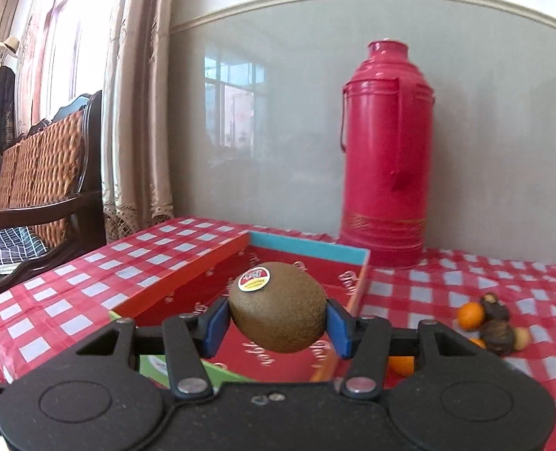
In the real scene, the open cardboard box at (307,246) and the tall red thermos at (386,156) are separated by 16.5 cm, point to point.
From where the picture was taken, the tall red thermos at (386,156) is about 36.3 cm away.
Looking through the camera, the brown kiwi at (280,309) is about 11.5 cm away.
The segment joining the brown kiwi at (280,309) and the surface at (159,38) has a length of 73.5 cm.
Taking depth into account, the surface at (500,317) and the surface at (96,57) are 150.7 cm apart.
